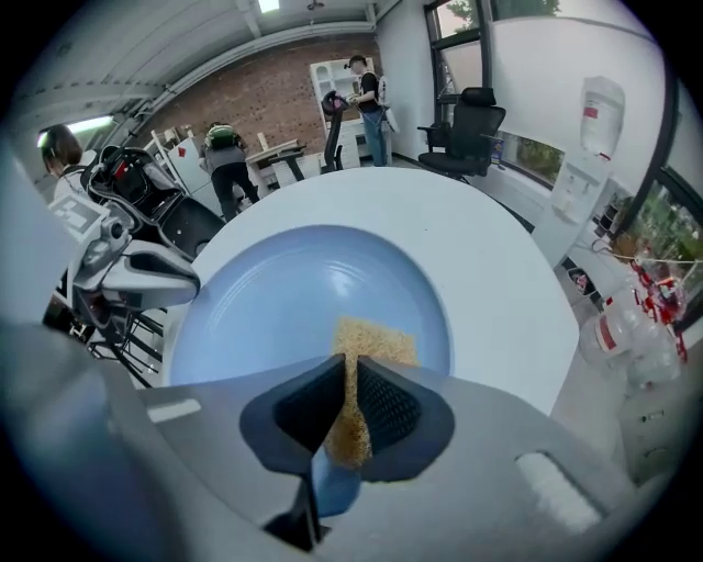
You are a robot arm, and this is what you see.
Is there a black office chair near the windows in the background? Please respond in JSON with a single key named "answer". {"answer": "yes"}
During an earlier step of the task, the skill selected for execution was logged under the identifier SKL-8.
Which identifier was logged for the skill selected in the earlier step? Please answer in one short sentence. The skill was logged under the identifier SKL-8.
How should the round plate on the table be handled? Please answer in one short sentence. The plate should be grasped gently by its rim and kept level while it is moved.
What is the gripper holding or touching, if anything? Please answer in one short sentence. The gripper is holding a yellowish sponge between its jaws.
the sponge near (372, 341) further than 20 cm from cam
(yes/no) No.
